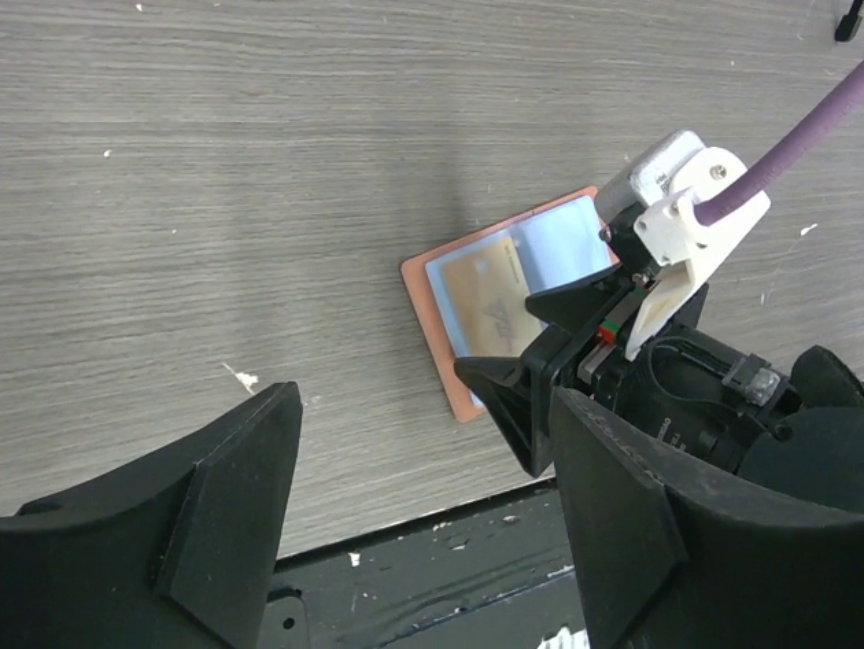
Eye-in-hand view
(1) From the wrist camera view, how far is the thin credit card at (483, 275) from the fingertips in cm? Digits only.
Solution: 22
